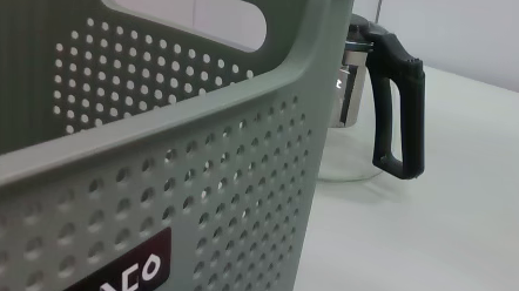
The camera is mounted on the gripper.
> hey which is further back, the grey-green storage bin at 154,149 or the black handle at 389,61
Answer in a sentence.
In terms of distance to the camera, between the grey-green storage bin at 154,149 and the black handle at 389,61 the larger belongs to the black handle.
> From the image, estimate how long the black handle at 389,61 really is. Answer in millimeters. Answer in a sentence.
Physically, the black handle at 389,61 is about 110 mm in length.
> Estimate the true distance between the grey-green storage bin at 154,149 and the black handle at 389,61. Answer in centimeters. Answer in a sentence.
The grey-green storage bin at 154,149 and the black handle at 389,61 are 33.3 cm apart.
